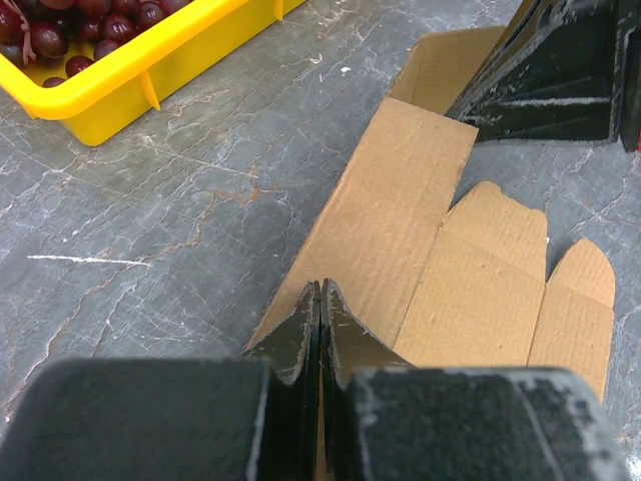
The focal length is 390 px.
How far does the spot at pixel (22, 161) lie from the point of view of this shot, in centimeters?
25 cm.
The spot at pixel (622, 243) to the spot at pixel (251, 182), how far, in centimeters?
28 cm.
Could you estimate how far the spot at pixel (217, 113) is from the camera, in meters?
0.28 m.
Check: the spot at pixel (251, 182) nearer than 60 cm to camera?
Yes.
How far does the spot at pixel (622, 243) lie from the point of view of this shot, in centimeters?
30 cm.
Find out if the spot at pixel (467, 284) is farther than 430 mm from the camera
No.
